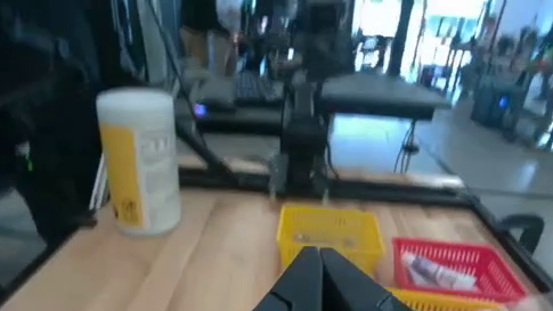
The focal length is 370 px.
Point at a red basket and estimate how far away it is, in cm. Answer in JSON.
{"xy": [476, 260], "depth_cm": 54.5}
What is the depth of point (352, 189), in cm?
78.0
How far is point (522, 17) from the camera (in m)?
4.049
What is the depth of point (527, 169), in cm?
349.0
